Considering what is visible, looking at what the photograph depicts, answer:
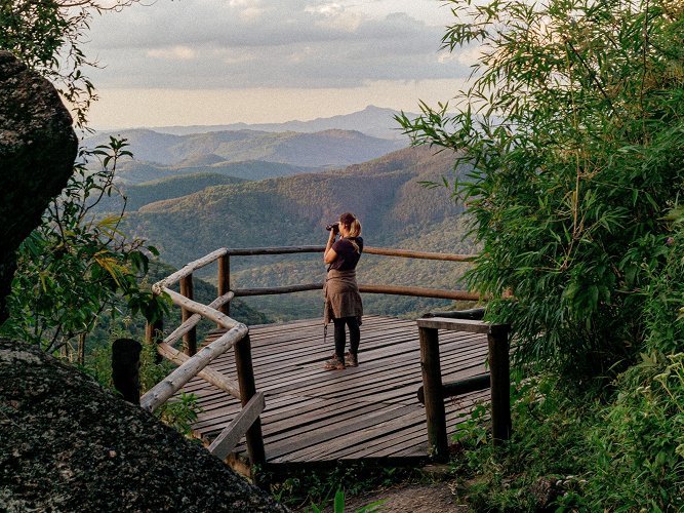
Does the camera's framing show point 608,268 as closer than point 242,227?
Yes

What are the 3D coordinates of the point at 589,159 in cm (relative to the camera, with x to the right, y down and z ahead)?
(122, -48, 398)

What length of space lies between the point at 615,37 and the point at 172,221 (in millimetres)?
75756

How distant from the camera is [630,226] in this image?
3.92 m

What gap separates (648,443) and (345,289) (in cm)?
429

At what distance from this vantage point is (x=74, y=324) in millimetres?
4284

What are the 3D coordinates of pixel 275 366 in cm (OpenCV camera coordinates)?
(-63, 105, 768)

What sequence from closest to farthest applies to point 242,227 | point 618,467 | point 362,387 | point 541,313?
point 618,467 < point 541,313 < point 362,387 < point 242,227

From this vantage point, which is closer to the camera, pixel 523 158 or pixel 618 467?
pixel 618 467

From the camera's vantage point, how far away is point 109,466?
1.64 meters

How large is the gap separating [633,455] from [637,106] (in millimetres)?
1804

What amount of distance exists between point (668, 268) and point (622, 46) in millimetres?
1319

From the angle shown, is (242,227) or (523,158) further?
(242,227)

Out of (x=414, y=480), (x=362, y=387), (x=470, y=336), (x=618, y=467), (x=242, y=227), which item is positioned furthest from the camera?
(x=242, y=227)

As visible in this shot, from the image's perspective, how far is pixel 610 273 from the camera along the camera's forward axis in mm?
3916

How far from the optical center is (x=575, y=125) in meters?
4.10

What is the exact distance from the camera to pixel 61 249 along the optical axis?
397 cm

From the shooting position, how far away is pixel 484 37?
4.62 meters

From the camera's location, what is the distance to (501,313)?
15.0ft

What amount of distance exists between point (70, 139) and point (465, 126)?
2525mm

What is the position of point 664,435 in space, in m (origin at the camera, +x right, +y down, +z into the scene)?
(1.22, 0.68, 3.06)

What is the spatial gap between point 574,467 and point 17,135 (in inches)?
119

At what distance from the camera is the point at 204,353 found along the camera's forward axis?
4619 mm
